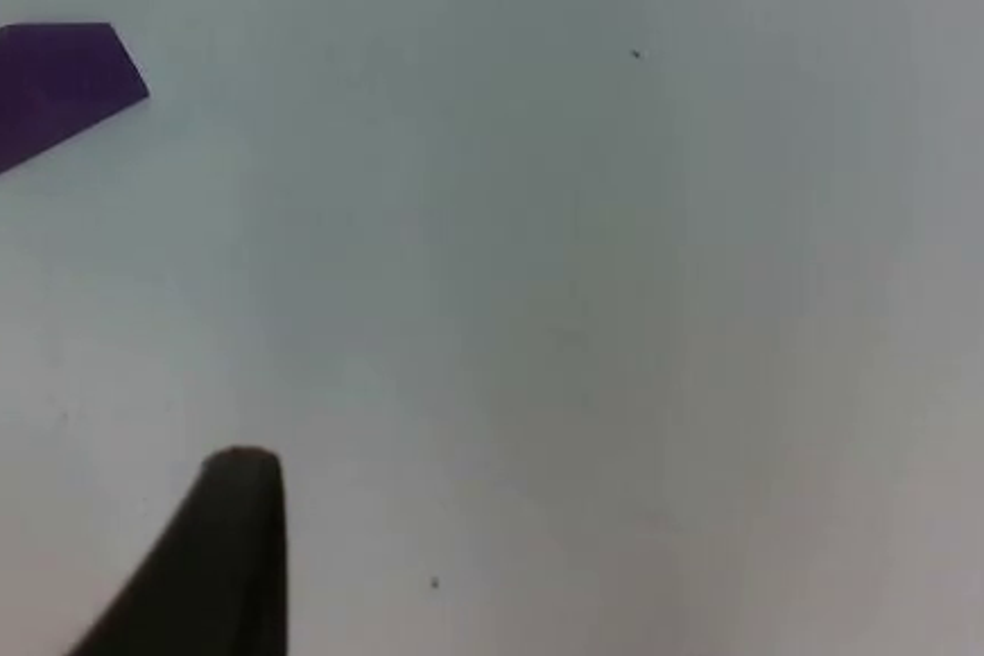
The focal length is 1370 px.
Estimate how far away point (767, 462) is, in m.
0.39
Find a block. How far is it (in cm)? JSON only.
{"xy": [41, 96], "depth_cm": 40.0}
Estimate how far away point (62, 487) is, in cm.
38.6
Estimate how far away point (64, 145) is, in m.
0.42
